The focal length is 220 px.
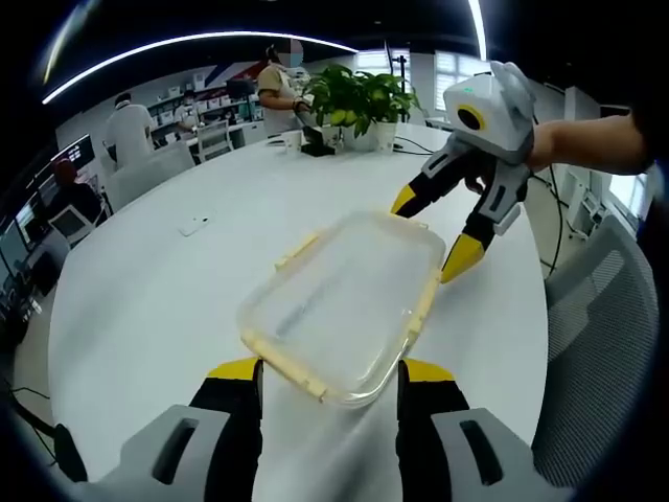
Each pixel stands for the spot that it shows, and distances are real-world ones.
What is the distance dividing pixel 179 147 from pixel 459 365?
45.86 inches

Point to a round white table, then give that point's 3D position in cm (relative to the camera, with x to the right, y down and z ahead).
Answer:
(146, 314), at (-24.6, 7.5, 21.2)

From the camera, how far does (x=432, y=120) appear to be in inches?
95.76

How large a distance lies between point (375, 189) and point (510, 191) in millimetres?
329

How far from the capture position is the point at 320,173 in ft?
1.742

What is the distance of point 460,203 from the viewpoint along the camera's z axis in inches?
15.54

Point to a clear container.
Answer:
[344,304]

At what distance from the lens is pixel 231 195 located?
1.530 ft

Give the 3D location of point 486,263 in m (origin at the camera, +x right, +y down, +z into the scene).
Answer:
(0.222, 0.007, 0.260)

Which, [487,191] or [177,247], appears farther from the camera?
[177,247]

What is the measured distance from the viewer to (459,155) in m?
0.174

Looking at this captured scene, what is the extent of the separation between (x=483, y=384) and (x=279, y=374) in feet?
0.610

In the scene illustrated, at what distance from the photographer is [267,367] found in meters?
0.173

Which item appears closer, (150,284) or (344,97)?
(150,284)

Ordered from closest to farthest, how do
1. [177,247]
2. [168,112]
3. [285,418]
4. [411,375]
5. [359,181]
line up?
[411,375], [285,418], [177,247], [359,181], [168,112]

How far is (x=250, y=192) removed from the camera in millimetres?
461

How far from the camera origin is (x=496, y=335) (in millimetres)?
177

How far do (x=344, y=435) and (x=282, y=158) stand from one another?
736 millimetres

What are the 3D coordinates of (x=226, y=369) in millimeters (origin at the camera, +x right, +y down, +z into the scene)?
(-49, 52, 86)
